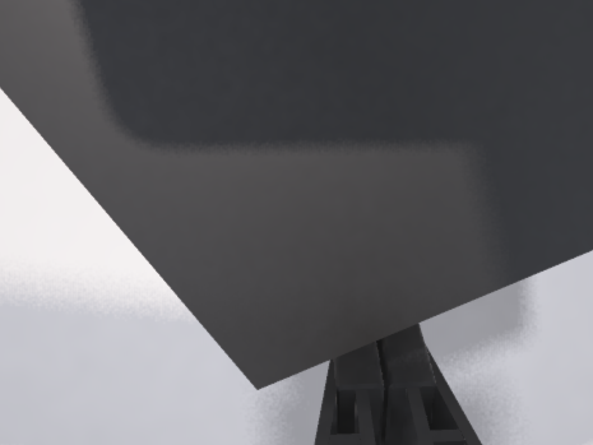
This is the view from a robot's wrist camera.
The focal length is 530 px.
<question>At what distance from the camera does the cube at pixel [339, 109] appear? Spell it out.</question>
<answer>two inches</answer>
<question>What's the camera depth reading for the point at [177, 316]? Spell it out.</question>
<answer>five inches</answer>
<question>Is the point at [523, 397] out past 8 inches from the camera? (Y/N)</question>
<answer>N</answer>
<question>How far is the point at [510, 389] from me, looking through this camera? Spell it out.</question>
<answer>six inches</answer>
